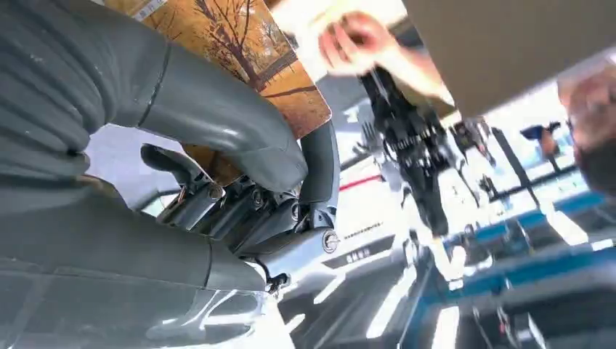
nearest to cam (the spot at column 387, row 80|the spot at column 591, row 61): spot at column 591, row 61
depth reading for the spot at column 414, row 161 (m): 1.98
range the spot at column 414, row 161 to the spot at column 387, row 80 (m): 0.60
